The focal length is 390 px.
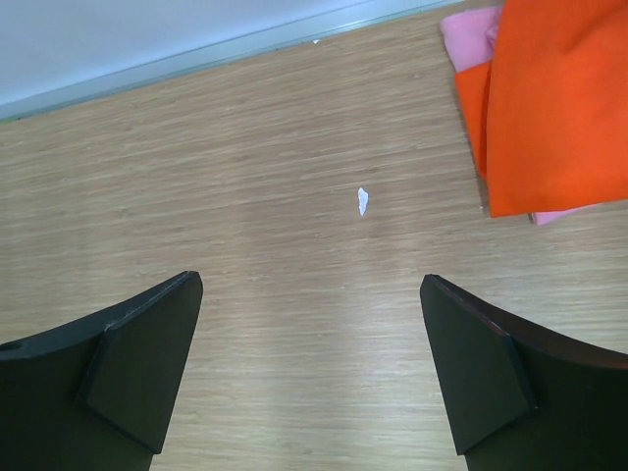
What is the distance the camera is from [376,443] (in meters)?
0.392

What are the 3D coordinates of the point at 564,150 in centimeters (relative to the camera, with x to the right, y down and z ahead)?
(19.9, -6.8, 30.4)

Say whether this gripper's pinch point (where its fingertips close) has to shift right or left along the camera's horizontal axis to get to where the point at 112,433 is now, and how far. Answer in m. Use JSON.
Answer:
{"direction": "left", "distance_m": 0.044}

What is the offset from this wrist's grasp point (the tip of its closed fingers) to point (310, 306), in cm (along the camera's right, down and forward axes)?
(-0.3, 6.0, 26.9)

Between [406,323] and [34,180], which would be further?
[34,180]

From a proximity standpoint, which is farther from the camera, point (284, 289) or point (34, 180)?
point (34, 180)

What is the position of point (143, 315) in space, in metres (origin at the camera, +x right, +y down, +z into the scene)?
(-0.046, 0.021, 0.101)

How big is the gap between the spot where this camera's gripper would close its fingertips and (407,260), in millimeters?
260

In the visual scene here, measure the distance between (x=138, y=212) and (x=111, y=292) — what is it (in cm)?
11.1

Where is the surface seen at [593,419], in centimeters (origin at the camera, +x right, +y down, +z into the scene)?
(4.3, 2.9, 5.9)

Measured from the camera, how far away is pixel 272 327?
1.411 ft

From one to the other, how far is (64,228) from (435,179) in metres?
0.488

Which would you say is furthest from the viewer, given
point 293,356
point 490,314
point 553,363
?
point 293,356

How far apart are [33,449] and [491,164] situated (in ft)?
1.170

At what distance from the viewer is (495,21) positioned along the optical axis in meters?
0.357

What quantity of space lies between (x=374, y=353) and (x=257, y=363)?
0.438 ft

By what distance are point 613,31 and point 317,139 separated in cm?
26.5

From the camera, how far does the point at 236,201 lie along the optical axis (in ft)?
1.474

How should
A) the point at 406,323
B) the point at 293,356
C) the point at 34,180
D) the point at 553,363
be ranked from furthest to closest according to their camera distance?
the point at 34,180, the point at 293,356, the point at 406,323, the point at 553,363

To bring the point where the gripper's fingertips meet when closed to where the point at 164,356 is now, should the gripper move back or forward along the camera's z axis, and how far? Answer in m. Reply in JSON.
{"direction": "back", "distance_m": 0.034}

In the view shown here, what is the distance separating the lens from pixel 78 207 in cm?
51.7

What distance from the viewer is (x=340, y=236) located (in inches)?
16.24

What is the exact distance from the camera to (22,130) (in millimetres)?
554

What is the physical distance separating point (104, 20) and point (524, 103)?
43.9cm

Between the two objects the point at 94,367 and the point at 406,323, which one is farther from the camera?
the point at 406,323

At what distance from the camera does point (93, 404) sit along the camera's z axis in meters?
0.079

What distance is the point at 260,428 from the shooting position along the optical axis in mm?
429
